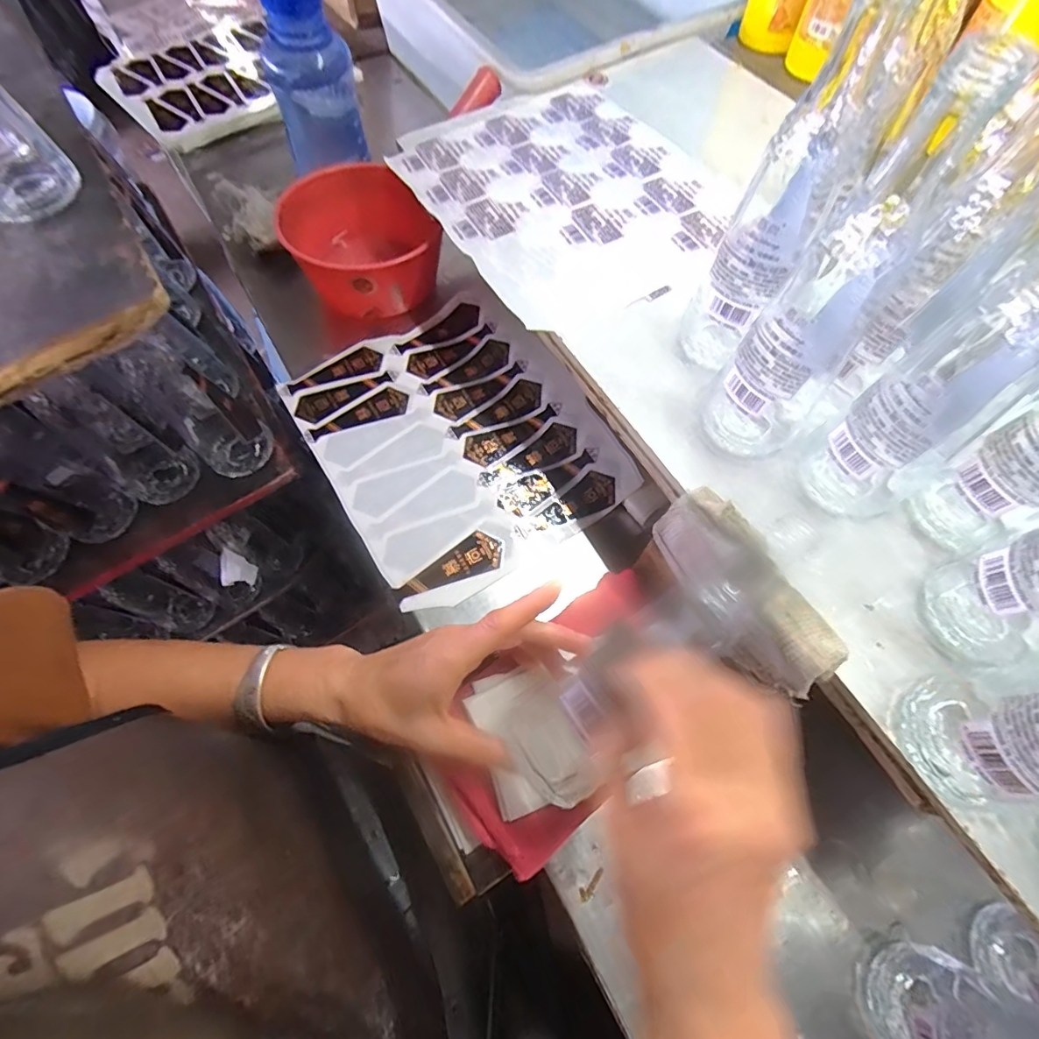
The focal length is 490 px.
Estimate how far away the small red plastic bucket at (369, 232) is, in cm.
55.2
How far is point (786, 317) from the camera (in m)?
0.24
